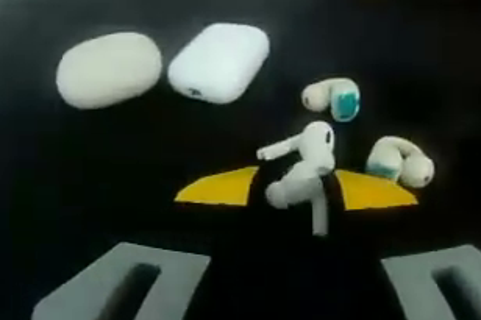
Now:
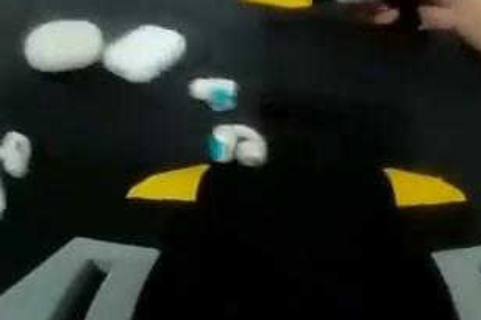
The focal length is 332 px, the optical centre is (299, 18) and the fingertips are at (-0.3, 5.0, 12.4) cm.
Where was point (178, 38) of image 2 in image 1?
[259, 35]
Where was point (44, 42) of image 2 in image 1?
[83, 72]
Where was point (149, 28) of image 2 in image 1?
[219, 28]
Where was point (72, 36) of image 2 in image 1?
[119, 57]
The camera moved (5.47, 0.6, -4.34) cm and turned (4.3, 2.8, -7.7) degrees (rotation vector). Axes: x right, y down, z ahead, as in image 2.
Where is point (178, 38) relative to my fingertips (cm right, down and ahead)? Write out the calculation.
In image 1: (259, 35)
Lens distortion: too large to triangulate
Depth by eye ≈ 23.5 cm
Right of the camera ≈ -8.9 cm
Down from the camera ≈ 1.5 cm
Offset = (right, down, depth) - fingertips = (-8.9, 1.5, 23.5) - (-0.3, 5.0, 12.4) = (-8.6, -3.5, 11.1) cm
Between the fingers? no
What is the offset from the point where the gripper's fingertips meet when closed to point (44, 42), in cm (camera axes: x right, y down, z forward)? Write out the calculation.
In image 1: (83, 72)
Lens distortion: too large to triangulate
Depth by eye ≈ 17.9 cm
Right of the camera ≈ -17.6 cm
Down from the camera ≈ 1.7 cm
Offset = (right, down, depth) - fingertips = (-17.6, 1.7, 17.9) - (-0.3, 5.0, 12.4) = (-17.3, -3.3, 5.5) cm
Between the fingers? no
